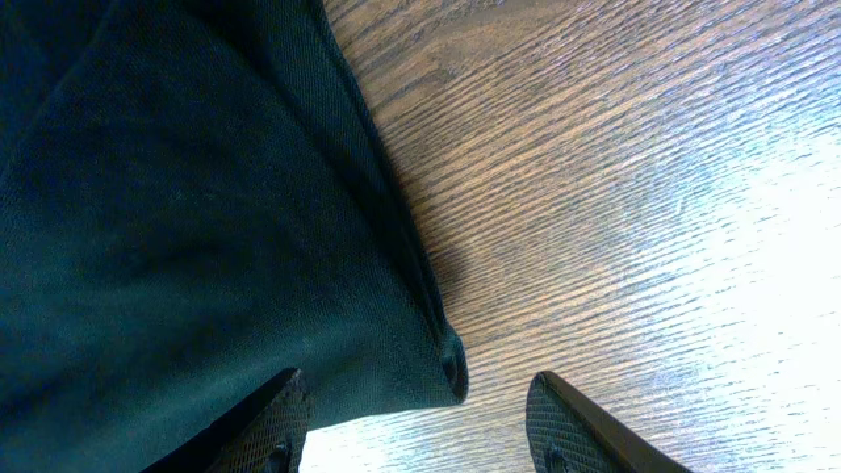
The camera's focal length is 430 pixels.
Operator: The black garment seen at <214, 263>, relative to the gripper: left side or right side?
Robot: Left.
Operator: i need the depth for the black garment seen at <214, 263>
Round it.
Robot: 6 inches.
